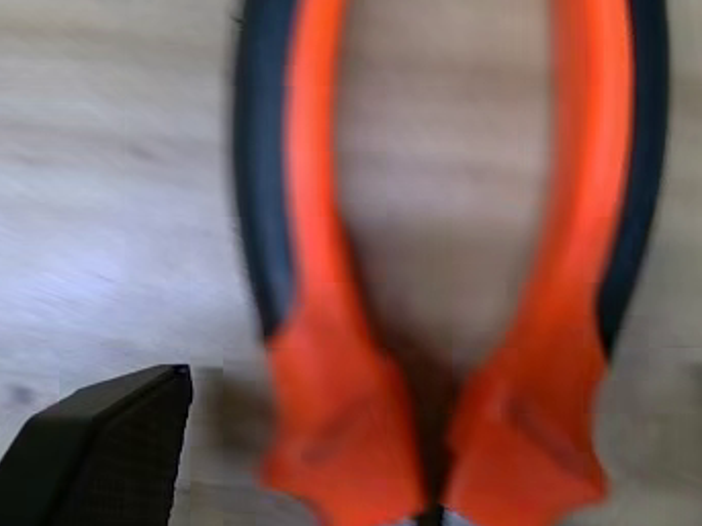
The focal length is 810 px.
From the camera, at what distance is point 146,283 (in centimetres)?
11.3

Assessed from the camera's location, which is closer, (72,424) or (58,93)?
(72,424)

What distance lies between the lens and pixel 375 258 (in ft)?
0.367

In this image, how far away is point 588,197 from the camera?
0.099m

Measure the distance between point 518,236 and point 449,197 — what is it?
11 millimetres

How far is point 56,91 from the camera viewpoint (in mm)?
116

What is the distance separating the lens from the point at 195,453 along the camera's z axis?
0.366 feet

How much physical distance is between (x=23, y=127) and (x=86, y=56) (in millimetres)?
13

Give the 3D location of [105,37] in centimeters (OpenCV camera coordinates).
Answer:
(-3.4, -3.1, 11.6)

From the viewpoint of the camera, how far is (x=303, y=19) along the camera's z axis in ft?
0.323

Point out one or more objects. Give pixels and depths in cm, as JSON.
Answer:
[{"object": "pliers", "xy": [522, 418], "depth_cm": 9.4}]

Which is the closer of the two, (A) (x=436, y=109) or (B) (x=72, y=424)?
(B) (x=72, y=424)

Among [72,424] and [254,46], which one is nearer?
[72,424]

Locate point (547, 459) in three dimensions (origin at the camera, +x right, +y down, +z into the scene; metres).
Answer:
(0.023, 0.023, 0.094)

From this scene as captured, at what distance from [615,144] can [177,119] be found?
0.193 feet

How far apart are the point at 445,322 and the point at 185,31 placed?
5.4cm

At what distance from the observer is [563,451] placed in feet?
0.311

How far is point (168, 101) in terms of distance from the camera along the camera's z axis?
11.5 cm
